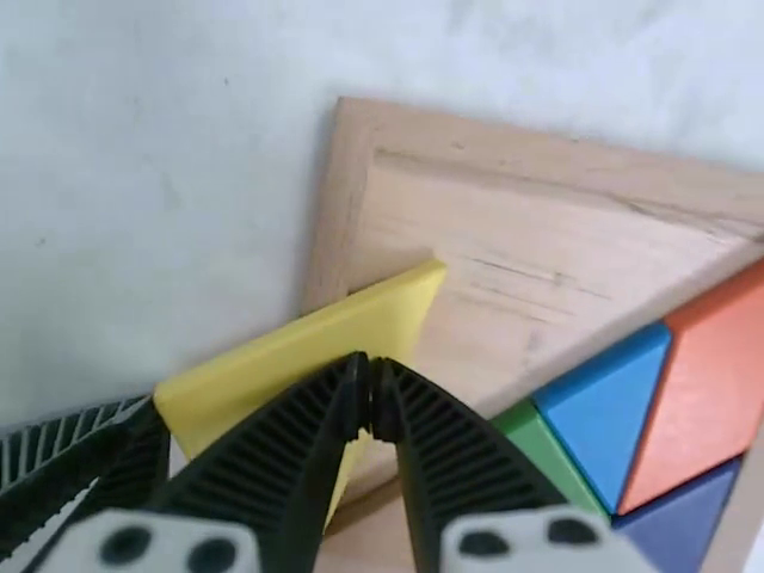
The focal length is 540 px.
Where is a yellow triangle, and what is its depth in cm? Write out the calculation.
Position in the image: (299, 353)
Endpoints: (167, 423), (430, 305)
Span in pixels = √((430 - 167)² + (423 - 305)²) = 288 px
Physical span ≈ 6.3 cm
Depth = focal length × physical span / span in pixels = 540 × 6.3 / 288 = 11.8 cm
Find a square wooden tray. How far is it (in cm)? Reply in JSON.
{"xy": [328, 214], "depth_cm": 11.8}
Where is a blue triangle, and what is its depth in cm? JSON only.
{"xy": [603, 405], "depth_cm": 12.5}
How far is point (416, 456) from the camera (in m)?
0.092
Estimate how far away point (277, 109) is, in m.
0.116
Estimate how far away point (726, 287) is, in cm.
12.2
